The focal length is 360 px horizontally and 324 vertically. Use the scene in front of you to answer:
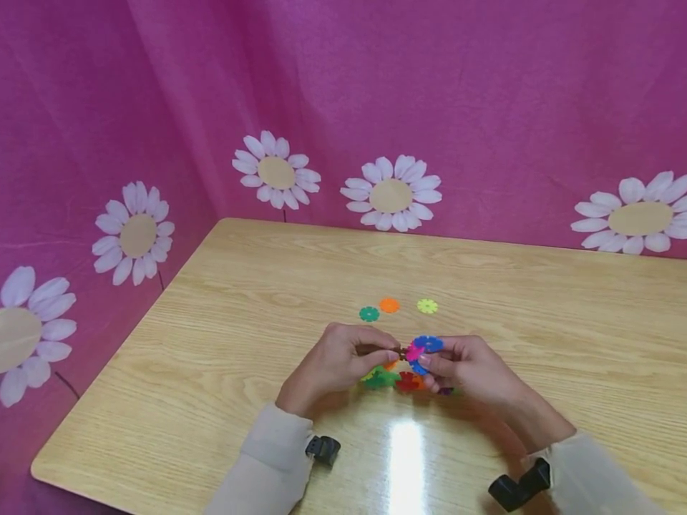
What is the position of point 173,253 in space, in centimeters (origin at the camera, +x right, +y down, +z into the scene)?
(-31.9, -0.8, 64.8)

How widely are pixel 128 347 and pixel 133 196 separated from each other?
0.891 ft

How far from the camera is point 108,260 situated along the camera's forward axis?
47.3 centimetres

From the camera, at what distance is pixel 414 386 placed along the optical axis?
0.497 meters

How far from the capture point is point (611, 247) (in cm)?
68.3

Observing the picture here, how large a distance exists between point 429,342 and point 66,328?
452mm

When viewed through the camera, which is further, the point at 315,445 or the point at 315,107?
the point at 315,107

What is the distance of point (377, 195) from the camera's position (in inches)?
27.01

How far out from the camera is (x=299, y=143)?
629 mm

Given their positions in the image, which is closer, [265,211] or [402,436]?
[402,436]

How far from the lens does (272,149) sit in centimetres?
66.1

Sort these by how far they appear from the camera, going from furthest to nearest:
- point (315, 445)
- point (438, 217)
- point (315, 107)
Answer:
point (438, 217), point (315, 107), point (315, 445)

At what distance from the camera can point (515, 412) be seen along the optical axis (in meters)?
0.392

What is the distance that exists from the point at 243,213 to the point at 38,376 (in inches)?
19.68

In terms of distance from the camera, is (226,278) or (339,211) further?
(339,211)

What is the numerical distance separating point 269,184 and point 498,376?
21.47 inches

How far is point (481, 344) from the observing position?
0.438m

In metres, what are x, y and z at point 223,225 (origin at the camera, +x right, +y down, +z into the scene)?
(-0.272, -0.080, 0.790)

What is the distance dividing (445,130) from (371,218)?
228mm

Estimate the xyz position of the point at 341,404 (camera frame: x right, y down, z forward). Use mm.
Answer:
(-3, 222, 487)

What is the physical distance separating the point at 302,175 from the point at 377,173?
0.471 ft

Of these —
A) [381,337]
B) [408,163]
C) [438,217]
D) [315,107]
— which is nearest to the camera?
[381,337]

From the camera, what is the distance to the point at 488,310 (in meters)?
0.597
